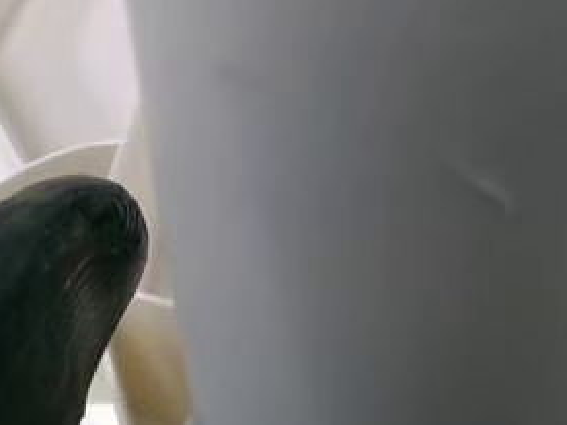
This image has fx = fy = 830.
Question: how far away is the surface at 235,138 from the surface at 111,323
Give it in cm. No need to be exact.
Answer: 3cm

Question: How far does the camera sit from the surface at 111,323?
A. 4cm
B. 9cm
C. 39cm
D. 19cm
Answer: B

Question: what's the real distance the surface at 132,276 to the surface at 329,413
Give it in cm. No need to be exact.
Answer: 3cm

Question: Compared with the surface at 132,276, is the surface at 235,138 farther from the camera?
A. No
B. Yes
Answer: A

